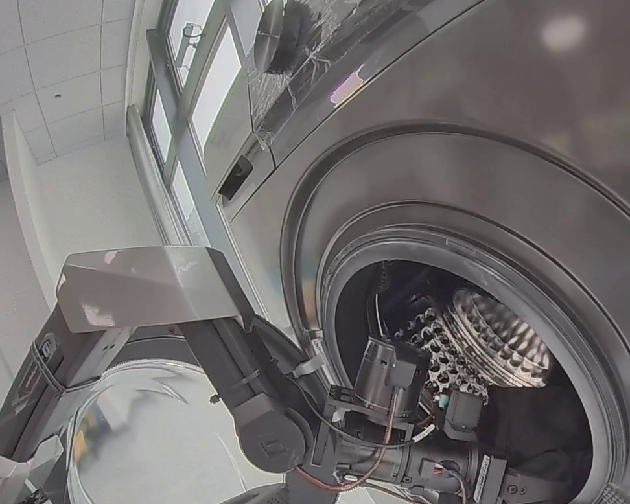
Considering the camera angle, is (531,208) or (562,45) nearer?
(562,45)

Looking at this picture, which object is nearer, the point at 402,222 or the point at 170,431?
the point at 402,222

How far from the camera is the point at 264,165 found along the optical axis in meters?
0.345

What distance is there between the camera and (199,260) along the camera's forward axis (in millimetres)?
272

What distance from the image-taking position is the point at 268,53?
0.255 m

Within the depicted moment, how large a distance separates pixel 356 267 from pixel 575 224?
0.598 ft

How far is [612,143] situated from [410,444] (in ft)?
0.798

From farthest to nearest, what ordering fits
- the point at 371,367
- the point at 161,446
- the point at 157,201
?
the point at 157,201, the point at 161,446, the point at 371,367

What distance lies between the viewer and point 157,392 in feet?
1.283

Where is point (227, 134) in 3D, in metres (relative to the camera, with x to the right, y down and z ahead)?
(-0.103, -0.132, 0.395)

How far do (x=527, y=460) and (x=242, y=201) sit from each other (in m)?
0.407

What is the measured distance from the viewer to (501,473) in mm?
193

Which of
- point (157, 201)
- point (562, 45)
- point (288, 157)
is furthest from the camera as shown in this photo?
point (157, 201)

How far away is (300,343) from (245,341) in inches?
7.90

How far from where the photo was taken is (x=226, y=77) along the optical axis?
1.976 meters

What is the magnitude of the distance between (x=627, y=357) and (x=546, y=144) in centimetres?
11.9

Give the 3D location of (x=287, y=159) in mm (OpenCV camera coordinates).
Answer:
(-26, -81, 306)

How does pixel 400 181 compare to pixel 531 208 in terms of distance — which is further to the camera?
pixel 400 181

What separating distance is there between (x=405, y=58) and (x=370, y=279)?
21.5 cm

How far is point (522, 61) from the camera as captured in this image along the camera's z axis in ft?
0.398

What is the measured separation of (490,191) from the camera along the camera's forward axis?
16.1 centimetres

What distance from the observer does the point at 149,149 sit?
12.519 ft

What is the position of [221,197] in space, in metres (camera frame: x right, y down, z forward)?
(-0.125, -0.073, 0.469)
